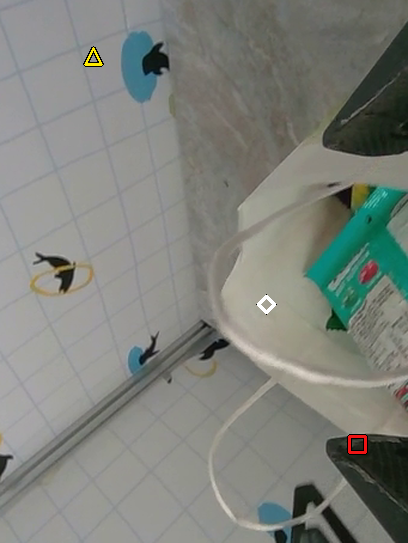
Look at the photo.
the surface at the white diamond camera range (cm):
35.3
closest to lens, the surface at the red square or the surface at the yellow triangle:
surface at the red square
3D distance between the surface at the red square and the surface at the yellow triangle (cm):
59.6
